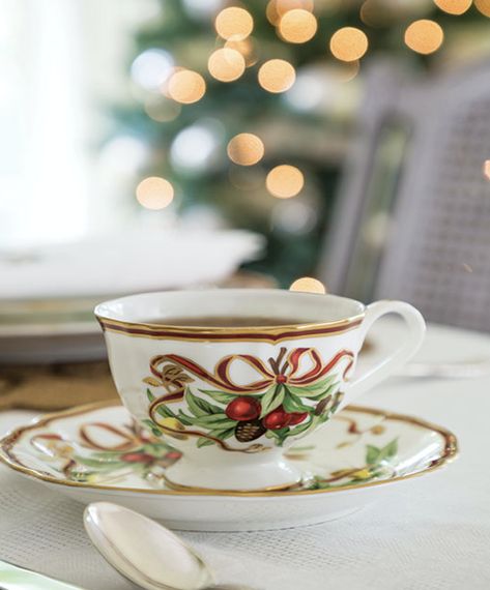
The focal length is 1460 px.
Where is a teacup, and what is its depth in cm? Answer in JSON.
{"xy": [241, 377], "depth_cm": 51.1}
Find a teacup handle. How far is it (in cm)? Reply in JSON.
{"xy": [397, 353], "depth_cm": 56.1}
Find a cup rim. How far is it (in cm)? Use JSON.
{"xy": [262, 328], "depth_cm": 51.0}
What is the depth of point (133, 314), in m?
0.561
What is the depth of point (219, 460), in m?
0.526
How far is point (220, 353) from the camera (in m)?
0.509
